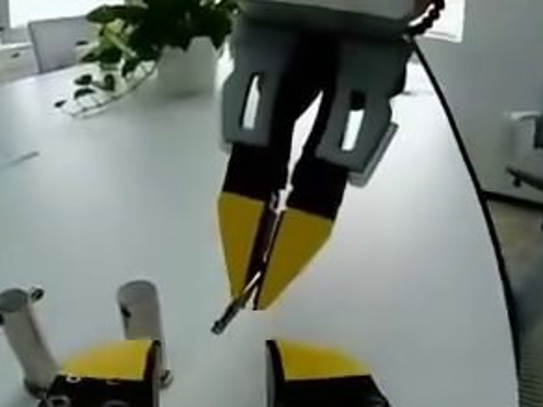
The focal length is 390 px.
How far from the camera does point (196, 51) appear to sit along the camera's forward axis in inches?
30.04

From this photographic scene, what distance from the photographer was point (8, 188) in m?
0.377

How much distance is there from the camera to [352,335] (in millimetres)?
246

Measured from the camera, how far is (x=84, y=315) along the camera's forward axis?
23.5cm

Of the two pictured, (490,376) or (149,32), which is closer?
(490,376)

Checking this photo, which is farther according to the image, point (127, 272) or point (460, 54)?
point (460, 54)

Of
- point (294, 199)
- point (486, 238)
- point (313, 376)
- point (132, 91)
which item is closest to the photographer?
point (313, 376)

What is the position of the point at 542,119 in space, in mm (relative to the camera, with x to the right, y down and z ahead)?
(1411, -376, 1638)

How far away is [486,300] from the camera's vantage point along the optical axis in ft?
0.907

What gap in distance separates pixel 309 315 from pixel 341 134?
0.145 metres

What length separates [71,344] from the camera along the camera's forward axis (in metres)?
0.210

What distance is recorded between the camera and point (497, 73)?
1.978m

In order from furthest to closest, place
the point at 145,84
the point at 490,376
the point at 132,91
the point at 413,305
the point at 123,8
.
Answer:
the point at 145,84, the point at 132,91, the point at 123,8, the point at 413,305, the point at 490,376

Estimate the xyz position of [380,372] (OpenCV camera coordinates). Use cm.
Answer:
(6.9, 10.2, 21.8)

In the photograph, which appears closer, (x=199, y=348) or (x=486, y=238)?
(x=199, y=348)

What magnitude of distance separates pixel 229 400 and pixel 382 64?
18.2 centimetres

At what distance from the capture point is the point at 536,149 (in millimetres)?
1705

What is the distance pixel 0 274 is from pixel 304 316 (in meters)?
0.232

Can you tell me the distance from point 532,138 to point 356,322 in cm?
197.9

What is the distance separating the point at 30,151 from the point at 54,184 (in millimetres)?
137

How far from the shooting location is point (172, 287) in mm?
274

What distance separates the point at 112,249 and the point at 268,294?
7.61 inches

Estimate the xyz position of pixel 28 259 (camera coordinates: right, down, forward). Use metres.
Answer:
(-0.195, 0.050, 0.276)
